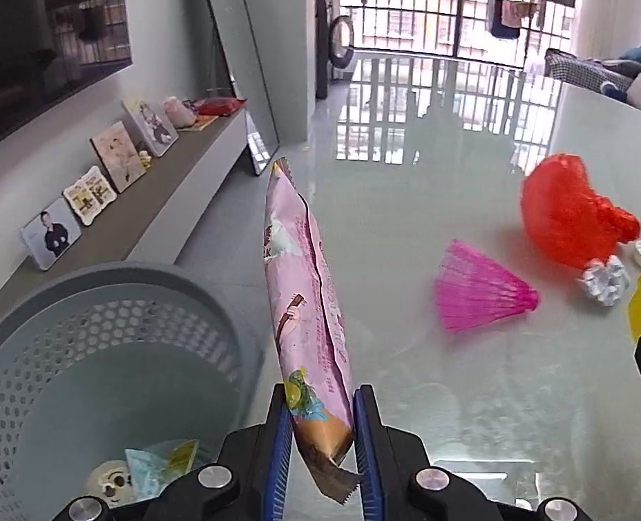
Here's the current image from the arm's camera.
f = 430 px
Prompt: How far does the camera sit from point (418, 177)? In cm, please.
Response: 44.4 cm

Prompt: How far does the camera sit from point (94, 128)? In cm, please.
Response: 117.4 cm

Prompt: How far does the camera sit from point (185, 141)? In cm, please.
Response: 148.0 cm

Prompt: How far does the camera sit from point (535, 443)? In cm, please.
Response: 19.7 cm

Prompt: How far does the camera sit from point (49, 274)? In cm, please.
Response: 87.1 cm

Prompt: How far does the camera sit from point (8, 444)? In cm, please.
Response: 27.7 cm

